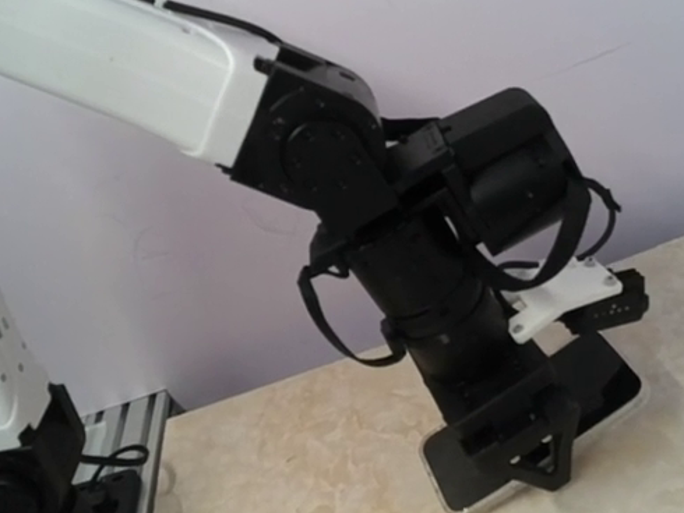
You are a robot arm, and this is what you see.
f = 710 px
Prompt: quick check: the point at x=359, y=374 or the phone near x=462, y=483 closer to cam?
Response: The phone near x=462, y=483

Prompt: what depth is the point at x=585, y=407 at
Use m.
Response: 0.454 meters

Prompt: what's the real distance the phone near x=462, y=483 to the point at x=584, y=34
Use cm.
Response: 39.3 centimeters

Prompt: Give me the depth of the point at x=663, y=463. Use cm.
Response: 41.4 centimeters

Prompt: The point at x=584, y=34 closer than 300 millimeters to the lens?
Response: No

